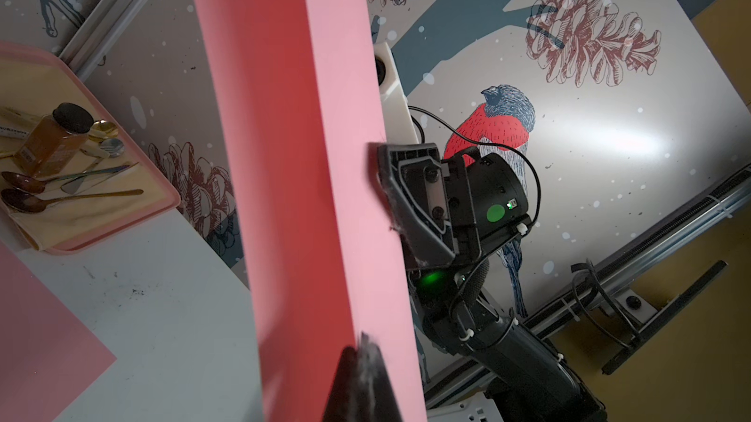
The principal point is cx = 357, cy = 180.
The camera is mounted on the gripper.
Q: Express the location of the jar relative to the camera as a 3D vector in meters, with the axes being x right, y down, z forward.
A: [-0.413, -0.051, 0.435]
